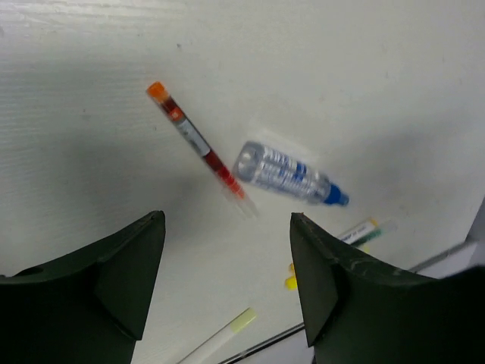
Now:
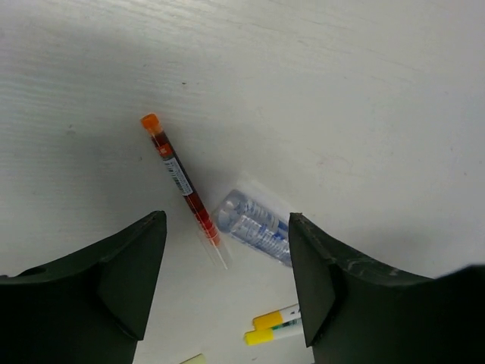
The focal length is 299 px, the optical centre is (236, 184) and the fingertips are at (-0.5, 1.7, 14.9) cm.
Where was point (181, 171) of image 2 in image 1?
[196, 132]
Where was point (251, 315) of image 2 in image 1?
[288, 261]
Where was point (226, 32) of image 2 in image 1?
out of view
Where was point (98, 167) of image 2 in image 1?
[115, 144]
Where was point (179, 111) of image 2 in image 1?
[181, 73]
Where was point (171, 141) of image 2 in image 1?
[180, 104]
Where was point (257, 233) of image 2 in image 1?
[277, 177]
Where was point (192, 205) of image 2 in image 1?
[212, 164]
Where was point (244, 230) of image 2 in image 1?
[265, 178]
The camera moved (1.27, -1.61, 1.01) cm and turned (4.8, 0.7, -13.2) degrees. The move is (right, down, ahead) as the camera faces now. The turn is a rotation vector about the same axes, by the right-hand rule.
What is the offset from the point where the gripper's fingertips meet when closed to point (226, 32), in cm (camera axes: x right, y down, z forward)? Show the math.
Same point in image 1: out of view, so can't triangulate
Depth ≈ 17.3 cm
Right of the camera = (x - centre x) * depth / focal length = (226 - 236) * 17.3 / 299 = -0.6 cm
Down from the camera = (y - centre y) * depth / focal length = (32 - 184) * 17.3 / 299 = -8.8 cm
Offset = (right, down, depth) - fingertips = (-0.6, -8.8, 17.3) - (-0.5, 1.7, 14.9) = (-0.1, -10.5, 2.4) cm
Between the fingers? no
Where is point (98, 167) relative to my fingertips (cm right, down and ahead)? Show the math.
Same point in image 1: (115, 144)
Lens distortion: small
Without the rotation = (115, 144) rotated by (-4.8, -0.7, 13.2) degrees = (122, 142)
Parallax in y = 142 - 167 = -25 px
Pixels from centre = 142 - 184 = -42 px
Depth = (focal length * move down - pixels from centre * move ahead) / parallax = (299 * (-1.61) - (-42) * 1.01) / (-25) = (-481.39 - (-42.42)) / (-25) = -438.97 / (-25) = 17.6 cm
Right of the camera = (x - centre x) * depth / focal length = (98 - 236) * 17.6 / 299 = -8.1 cm
Down from the camera = (y - centre y) * depth / focal length = (167 - 184) * 17.6 / 299 = -1.0 cm
Offset = (right, down, depth) - fingertips = (-8.1, -1.0, 17.6) - (-0.5, 1.7, 14.9) = (-7.6, -2.7, 2.7) cm
Between the fingers? no
